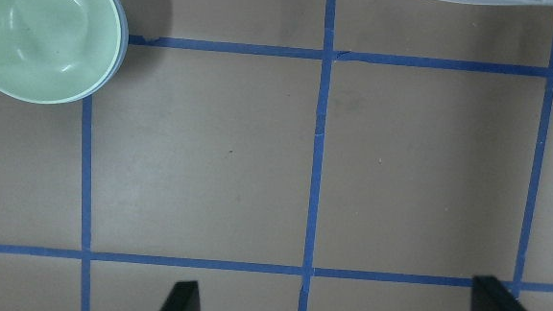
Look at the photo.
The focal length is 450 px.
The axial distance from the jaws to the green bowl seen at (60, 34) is 0.301m.
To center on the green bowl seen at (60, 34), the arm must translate left.
